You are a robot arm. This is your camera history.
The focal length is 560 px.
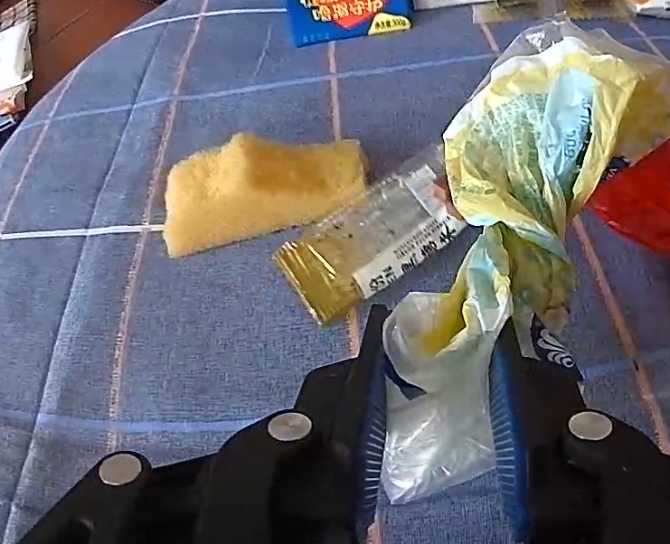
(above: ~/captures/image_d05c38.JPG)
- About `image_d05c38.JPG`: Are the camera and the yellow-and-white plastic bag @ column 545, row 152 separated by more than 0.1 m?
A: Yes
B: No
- A
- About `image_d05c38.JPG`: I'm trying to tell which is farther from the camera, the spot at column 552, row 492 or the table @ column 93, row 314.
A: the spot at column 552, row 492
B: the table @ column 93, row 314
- B
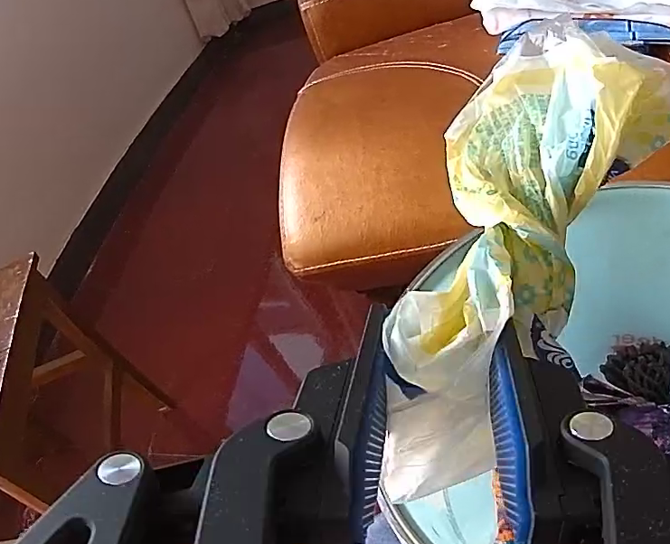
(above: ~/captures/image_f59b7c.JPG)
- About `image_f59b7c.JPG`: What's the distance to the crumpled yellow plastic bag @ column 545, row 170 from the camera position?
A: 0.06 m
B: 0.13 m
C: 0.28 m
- B
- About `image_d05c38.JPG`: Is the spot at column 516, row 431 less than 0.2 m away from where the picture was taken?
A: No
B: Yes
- B
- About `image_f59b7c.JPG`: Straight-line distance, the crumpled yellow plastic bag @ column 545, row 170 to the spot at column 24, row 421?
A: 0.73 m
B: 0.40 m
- A
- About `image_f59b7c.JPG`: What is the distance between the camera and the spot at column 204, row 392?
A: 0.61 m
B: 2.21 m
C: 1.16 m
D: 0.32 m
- C
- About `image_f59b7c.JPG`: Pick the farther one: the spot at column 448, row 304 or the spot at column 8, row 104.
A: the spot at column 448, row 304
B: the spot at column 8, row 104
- B
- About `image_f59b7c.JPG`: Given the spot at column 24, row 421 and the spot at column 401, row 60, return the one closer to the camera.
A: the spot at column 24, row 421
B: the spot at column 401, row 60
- A
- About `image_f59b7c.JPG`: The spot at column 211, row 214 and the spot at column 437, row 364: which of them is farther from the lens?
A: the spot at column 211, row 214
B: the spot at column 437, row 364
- A
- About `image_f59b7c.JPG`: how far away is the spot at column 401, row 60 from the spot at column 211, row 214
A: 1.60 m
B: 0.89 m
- B
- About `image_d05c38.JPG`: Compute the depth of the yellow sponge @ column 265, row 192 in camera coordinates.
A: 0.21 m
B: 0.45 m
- A
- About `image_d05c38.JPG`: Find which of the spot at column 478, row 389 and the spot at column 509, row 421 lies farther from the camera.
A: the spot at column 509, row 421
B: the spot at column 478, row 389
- B
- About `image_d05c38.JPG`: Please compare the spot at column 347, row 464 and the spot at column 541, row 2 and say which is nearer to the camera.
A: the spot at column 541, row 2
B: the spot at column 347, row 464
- B
